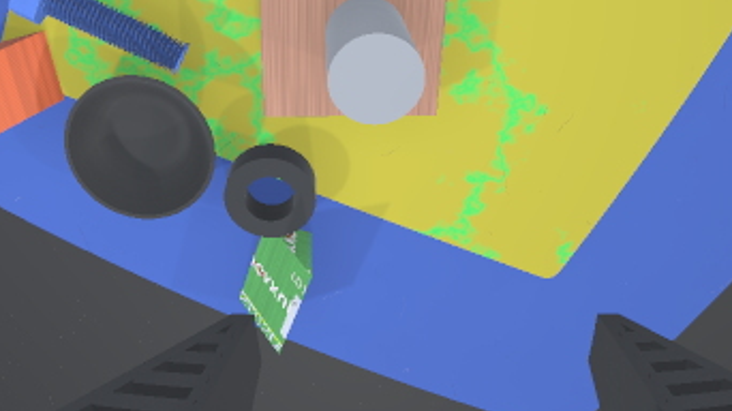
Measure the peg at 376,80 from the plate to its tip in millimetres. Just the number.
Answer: 68
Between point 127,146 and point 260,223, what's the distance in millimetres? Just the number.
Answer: 97
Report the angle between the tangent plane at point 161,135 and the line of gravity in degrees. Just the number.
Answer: 90
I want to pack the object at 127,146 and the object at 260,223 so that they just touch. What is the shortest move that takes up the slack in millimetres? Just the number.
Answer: 12
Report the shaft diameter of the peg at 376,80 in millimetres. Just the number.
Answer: 42
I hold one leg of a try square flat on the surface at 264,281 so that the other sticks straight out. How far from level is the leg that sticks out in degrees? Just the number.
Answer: 34
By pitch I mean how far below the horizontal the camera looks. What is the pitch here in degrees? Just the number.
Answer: 57
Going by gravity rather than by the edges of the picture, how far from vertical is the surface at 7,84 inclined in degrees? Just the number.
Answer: 43
